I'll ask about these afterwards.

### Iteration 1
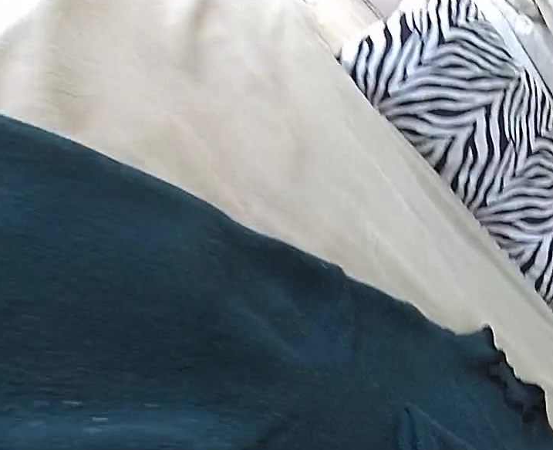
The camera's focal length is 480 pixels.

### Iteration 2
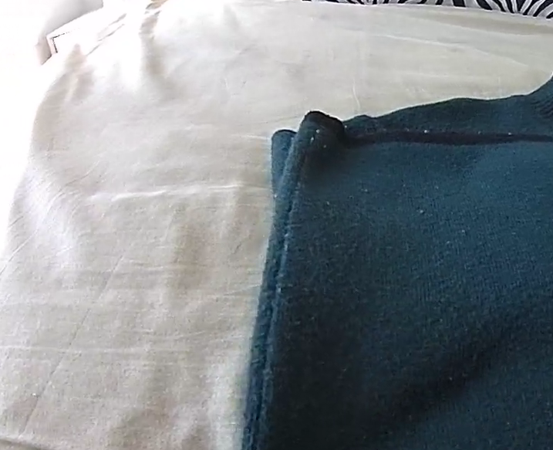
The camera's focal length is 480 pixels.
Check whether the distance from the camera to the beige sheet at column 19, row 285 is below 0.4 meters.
Yes.

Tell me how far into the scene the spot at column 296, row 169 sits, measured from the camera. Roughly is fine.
~0.23 meters.

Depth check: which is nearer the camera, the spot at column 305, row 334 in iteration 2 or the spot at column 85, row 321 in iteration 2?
The spot at column 305, row 334 in iteration 2.

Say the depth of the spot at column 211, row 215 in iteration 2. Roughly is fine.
~0.24 meters.

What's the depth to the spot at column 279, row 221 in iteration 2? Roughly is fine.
~0.21 meters.

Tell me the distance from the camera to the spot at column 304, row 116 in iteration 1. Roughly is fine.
~0.40 meters.

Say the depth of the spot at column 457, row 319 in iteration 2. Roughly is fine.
~0.15 meters.

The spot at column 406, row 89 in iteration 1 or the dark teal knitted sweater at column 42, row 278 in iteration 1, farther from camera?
The spot at column 406, row 89 in iteration 1.

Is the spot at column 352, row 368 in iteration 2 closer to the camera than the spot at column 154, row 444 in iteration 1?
No.

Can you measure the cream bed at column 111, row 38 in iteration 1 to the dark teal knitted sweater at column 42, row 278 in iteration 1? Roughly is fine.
~0.19 meters.

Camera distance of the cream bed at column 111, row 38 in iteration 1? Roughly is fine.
~0.27 meters.

